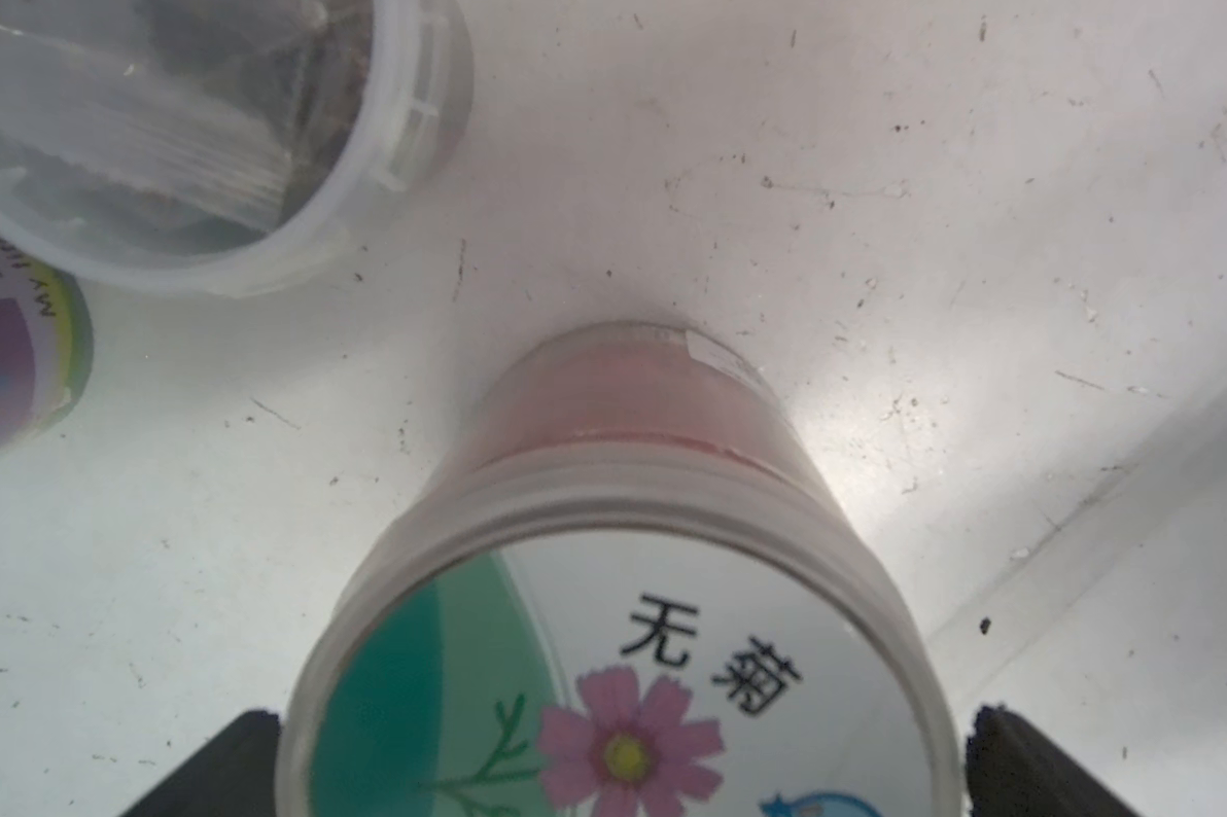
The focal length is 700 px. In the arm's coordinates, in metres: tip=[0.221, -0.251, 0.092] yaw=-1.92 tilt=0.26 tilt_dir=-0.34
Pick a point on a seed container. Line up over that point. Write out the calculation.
Seed container: at (626, 712)
Going straight down, the gripper lands at: (637, 751)
Offset right in the image ≈ -0.001 m
Offset up in the image ≈ 0.015 m
Image right, in the arm's axes = (cos(yaw), sin(yaw)) = (cos(-1.92), sin(-1.92)) = (-0.342, -0.940)
Image up, in the arm's axes = (-sin(yaw), cos(yaw)) = (0.940, -0.342)
Move = offset right × image right + offset up × image up = -0.001 × (-0.342, -0.940) + 0.015 × (0.940, -0.342) = (0.014, -0.004) m
Target = tip + move = (0.221, -0.251) + (0.014, -0.004) = (0.235, -0.255) m
Length of the move = √(0.014² + (-0.004)²) = 0.015 m
Lined up before moving (within 0.02 m)? 0.015 < 0.02, so yes
